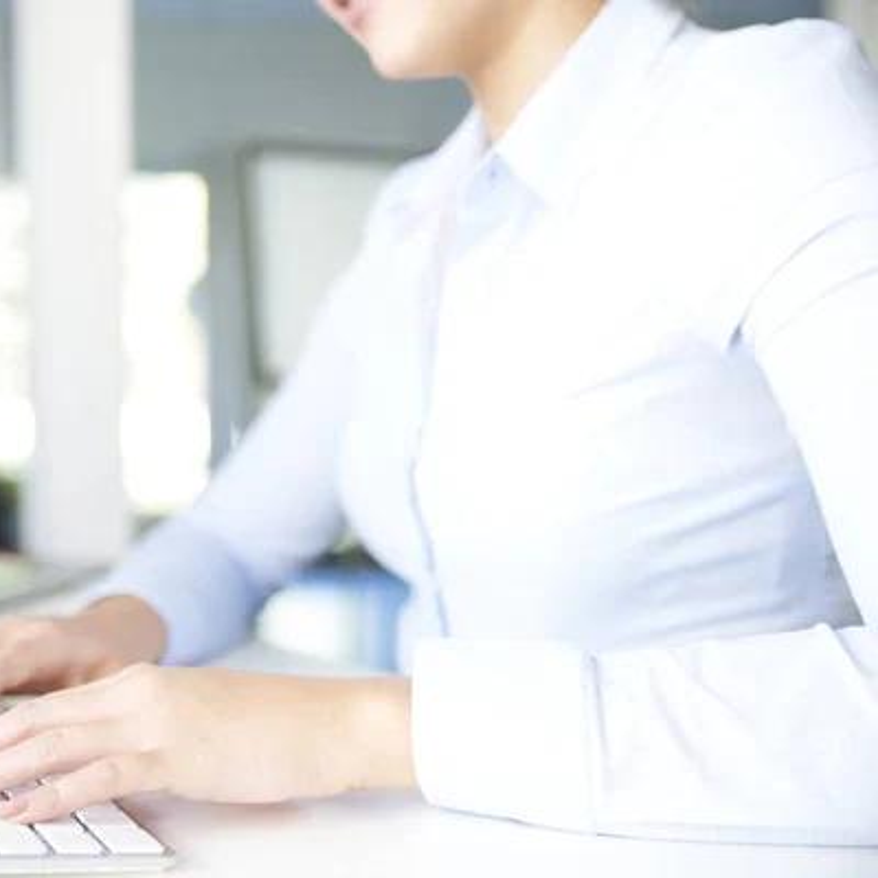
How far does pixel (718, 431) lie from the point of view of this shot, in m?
1.042 m
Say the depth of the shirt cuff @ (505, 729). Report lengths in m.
0.899 m
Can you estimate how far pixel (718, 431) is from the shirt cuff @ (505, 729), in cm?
22.0 cm
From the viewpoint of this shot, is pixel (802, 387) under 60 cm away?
no
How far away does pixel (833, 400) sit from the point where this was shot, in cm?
91.3 cm
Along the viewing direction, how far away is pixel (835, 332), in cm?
91.6 cm
